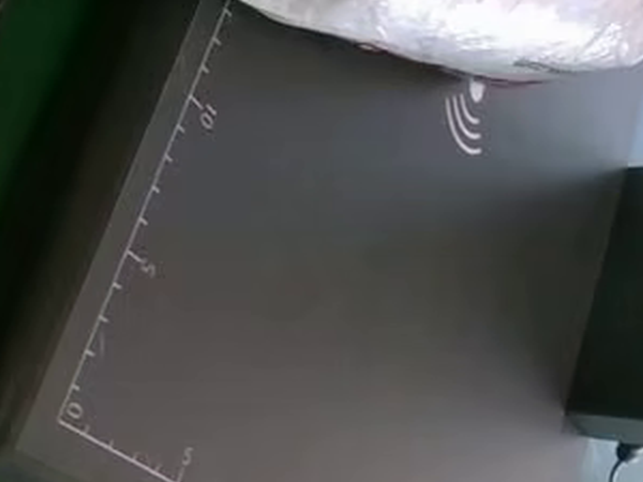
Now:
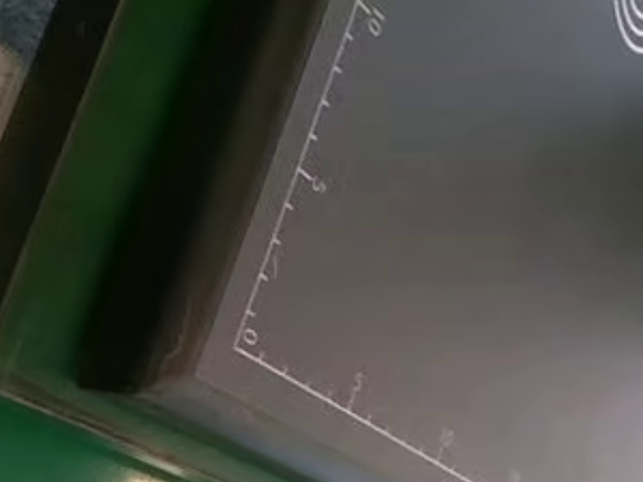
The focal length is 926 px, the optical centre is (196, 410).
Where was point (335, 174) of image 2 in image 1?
[165, 258]
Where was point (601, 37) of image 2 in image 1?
[434, 140]
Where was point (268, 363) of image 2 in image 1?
[93, 436]
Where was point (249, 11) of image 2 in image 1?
[87, 101]
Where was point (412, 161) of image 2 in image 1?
[244, 248]
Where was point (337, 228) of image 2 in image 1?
[167, 309]
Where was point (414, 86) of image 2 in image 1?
[246, 178]
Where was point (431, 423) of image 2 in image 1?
out of view
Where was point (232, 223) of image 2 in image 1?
[59, 302]
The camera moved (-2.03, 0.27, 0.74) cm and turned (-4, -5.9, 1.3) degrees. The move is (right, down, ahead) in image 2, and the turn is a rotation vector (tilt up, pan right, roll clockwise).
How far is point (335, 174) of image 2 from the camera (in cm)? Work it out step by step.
Same point in image 1: (165, 258)
Lens distortion: small
Corrected for the turn = (165, 258) rotated by (4, 5.9, -1.3) degrees = (256, 190)
Disparity in x = 256 - 335 = -79 px
Pixels from centre = 256 - 196 = 60 px
Depth = (focal length × move right - pixels from centre × move ahead) / disparity = (926 × (-2.03) - 60 × 0.74) / (-79) = (-1879.78 - 44.4) / (-79) = -1924.18 / (-79) = 24.4 cm
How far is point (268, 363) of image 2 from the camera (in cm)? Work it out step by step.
Same point in image 1: (93, 436)
Lens distortion: small
Corrected for the turn = (93, 436) rotated by (4, 5.9, -1.3) degrees = (189, 373)
Disparity in x = 189 - 268 = -79 px
Pixels from centre = 189 - 196 = -7 px
Depth = (focal length × move right - pixels from centre × move ahead) / disparity = (926 × (-2.03) - (-7) × 0.74) / (-79) = (-1879.78 - (-5.18)) / (-79) = -1874.6 / (-79) = 23.7 cm
